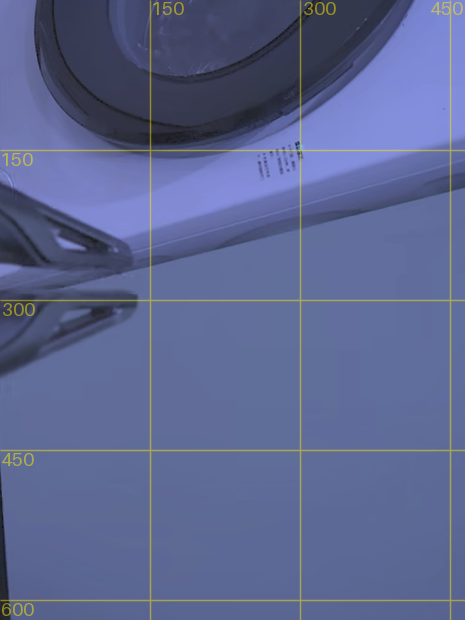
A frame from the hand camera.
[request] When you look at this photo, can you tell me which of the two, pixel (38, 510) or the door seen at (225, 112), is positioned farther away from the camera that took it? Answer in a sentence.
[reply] The farther one is pixel (38, 510).
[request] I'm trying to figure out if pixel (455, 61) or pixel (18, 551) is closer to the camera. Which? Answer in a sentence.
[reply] Pixel (455, 61) is in front.
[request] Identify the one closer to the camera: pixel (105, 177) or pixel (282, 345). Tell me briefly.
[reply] Looks like pixel (282, 345).
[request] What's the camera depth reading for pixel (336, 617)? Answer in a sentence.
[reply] The depth is 0.46 m.
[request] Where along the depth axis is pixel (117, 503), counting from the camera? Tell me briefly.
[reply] Maybe 0.55 m.
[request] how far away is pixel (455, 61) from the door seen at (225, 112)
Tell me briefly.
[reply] Somewhere around 0.22 m.
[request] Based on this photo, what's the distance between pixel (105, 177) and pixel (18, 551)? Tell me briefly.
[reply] Close to 0.48 m.
